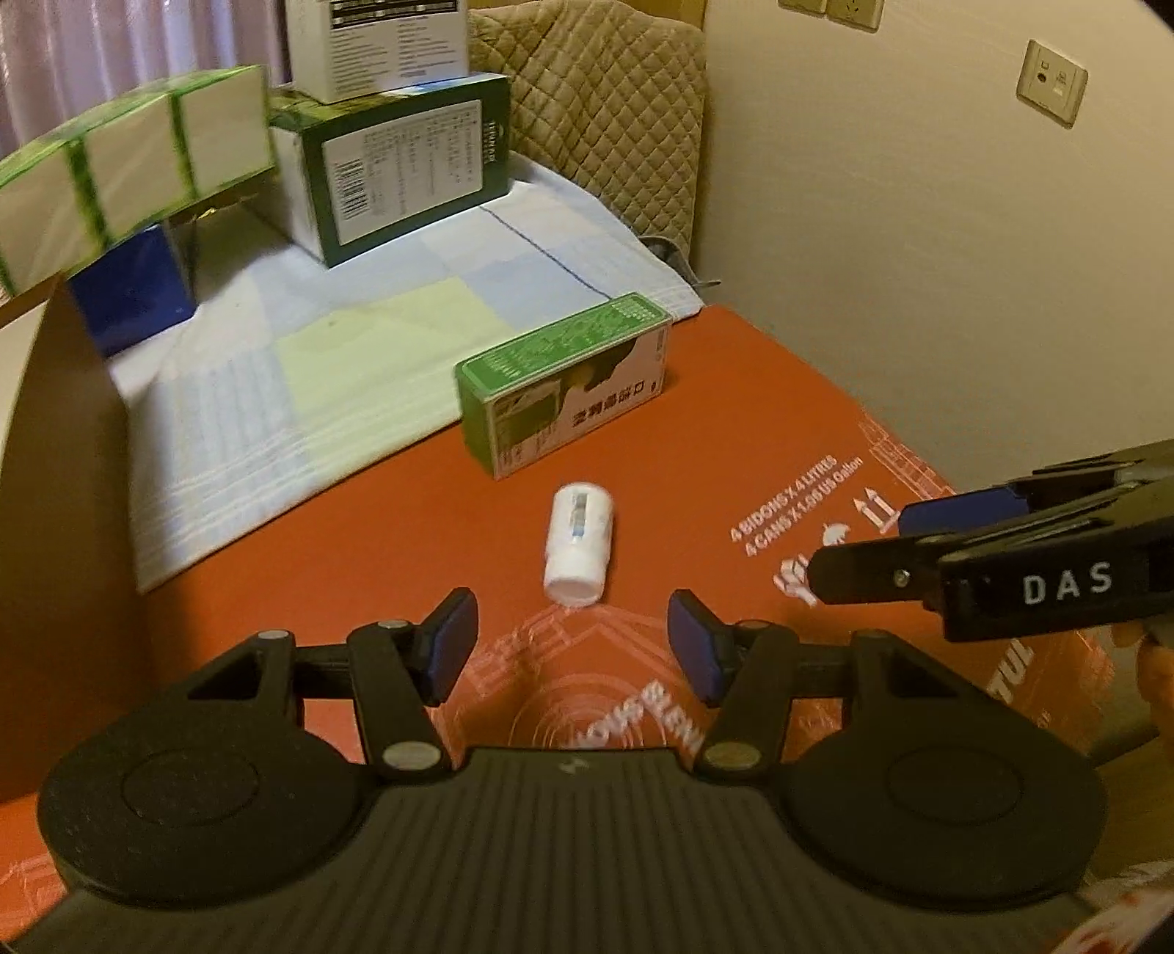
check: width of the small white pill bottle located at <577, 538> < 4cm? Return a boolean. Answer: True
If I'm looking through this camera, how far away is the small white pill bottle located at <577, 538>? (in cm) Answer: 22.4cm.
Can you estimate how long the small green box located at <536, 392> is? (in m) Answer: 0.118m.
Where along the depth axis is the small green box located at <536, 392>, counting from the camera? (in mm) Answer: 251mm.
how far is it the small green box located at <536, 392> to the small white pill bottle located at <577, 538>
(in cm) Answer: 7.2cm.
